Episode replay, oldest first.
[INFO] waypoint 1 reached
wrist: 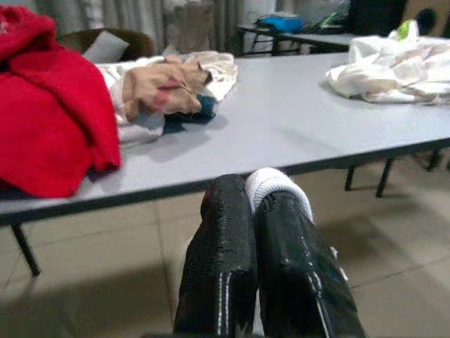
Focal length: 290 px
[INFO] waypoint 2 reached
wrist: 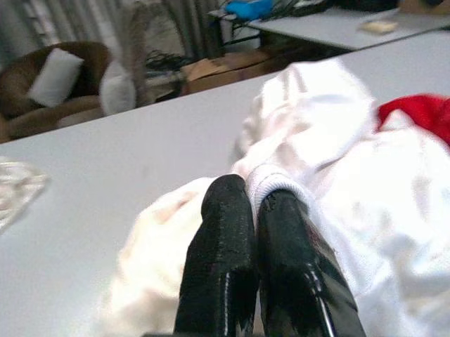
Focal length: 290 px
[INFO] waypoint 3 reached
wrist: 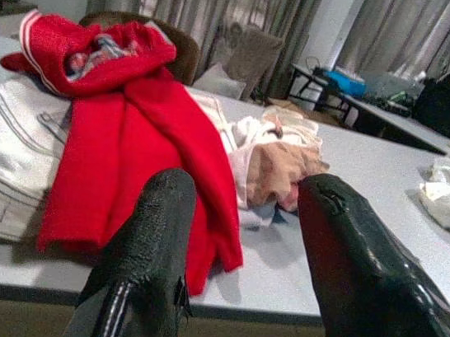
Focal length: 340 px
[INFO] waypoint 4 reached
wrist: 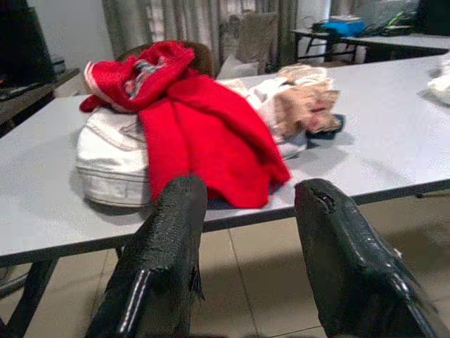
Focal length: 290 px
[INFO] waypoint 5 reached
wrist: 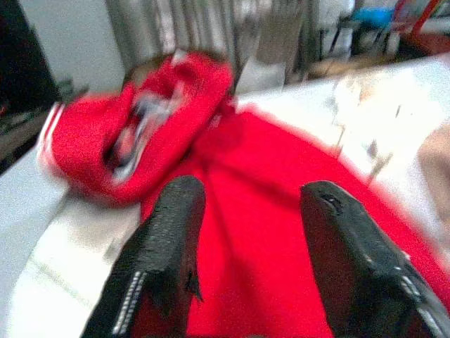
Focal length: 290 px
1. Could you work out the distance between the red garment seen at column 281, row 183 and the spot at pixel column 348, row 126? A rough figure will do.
~115 millimeters.
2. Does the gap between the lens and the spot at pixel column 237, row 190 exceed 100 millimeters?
Yes.
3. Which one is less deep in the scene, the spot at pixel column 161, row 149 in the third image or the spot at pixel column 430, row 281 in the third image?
The spot at pixel column 430, row 281 in the third image.
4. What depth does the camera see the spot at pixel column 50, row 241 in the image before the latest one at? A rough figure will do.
~294 millimeters.
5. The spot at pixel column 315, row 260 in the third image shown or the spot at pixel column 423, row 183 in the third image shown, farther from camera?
The spot at pixel column 423, row 183 in the third image shown.
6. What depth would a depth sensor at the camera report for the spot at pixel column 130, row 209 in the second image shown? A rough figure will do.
~357 millimeters.
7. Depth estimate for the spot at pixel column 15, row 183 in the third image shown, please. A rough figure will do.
~240 millimeters.
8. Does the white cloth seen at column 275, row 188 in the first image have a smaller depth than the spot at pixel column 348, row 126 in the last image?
Yes.
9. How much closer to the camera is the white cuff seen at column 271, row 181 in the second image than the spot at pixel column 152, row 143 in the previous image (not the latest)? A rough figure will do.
248 millimeters.
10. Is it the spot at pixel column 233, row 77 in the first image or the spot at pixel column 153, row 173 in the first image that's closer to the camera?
The spot at pixel column 153, row 173 in the first image.
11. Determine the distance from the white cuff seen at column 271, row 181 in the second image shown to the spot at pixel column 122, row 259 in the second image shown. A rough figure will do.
~195 millimeters.
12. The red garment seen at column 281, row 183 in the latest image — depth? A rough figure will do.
~220 millimeters.
